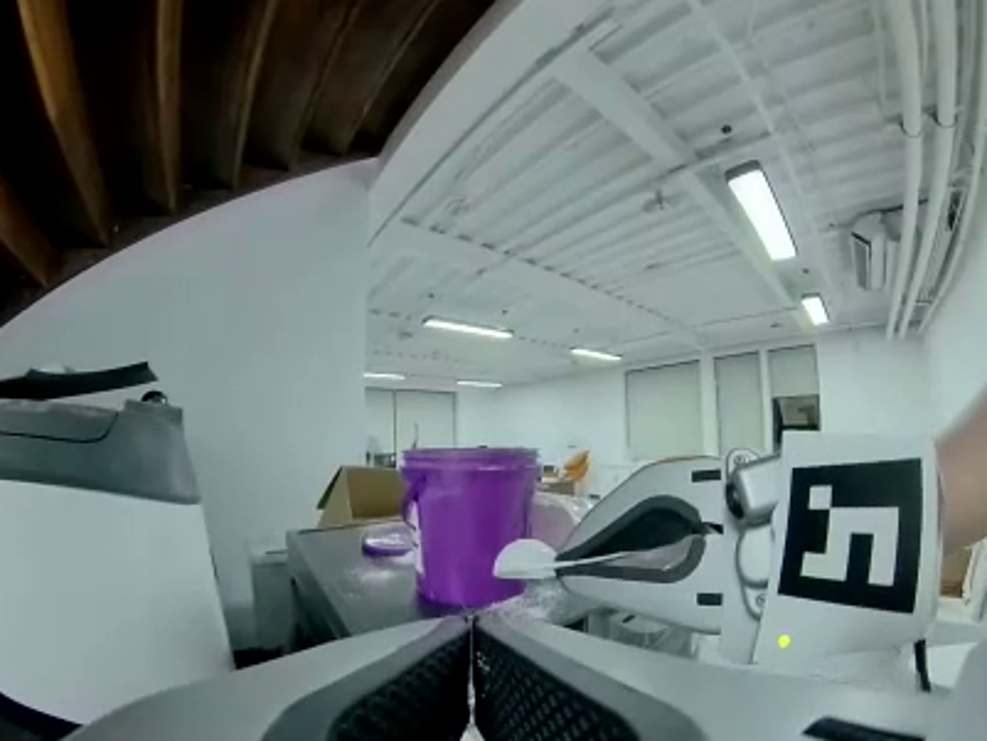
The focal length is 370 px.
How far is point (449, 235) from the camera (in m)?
2.711
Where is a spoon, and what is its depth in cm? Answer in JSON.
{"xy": [525, 562], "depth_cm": 22.5}
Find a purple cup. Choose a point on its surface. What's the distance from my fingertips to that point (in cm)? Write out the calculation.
Where the fingertips would meet: at (492, 599), depth ≈ 11.0 cm
Purple cup: at (468, 525), depth ≈ 37.3 cm
Ahead = object depth - fingertip depth = 37.3 - 11.0 = 26.3 cm
Right of the fingertips ≈ -0.6 cm
Down from the fingertips ≈ 4.6 cm
Straight-line distance = √(ahead² + right² + down²) = √(26.3² + (-0.6)² + 4.6²) = 26.7 cm
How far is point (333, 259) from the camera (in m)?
1.647
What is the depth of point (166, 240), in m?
1.146
